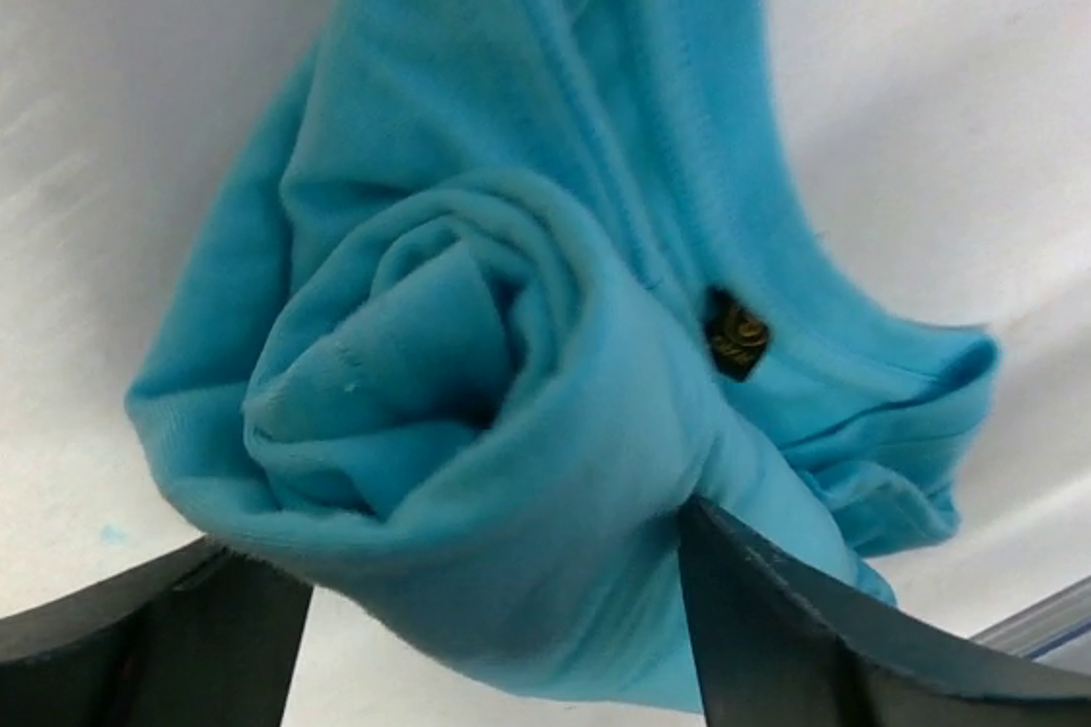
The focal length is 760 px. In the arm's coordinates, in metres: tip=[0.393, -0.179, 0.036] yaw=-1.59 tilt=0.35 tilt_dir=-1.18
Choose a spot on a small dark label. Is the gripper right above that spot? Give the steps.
Small dark label: at (738, 337)
Spot straight below the gripper: (499, 509)
Error right in the picture ≈ 0.057 m
Error up in the picture ≈ 0.020 m
Picture right, in the arm's axes = (cos(yaw), sin(yaw)) = (cos(-1.59), sin(-1.59)) = (-0.019, -1.000)
Picture up, in the arm's axes = (-sin(yaw), cos(yaw)) = (1.000, -0.019)
Move = error right × picture right + error up × picture up = 0.057 × (-0.019, -1.000) + 0.020 × (1.000, -0.019) = (0.019, -0.057) m
Goal = tip + move = (0.393, -0.179) + (0.019, -0.057) = (0.412, -0.236) m
Length of the move = √(0.019² + (-0.057)²) = 0.060 m
Lined up (within 0.02 m)? 0.060 ≥ 0.02, so no
